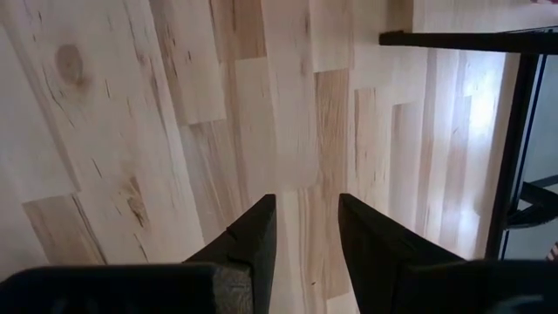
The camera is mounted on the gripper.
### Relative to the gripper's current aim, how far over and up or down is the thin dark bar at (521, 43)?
right 0.123 metres and up 0.061 metres

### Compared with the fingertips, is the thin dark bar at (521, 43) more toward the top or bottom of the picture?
top

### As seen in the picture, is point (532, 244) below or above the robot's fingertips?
below

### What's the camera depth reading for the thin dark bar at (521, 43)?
approximately 0.159 metres

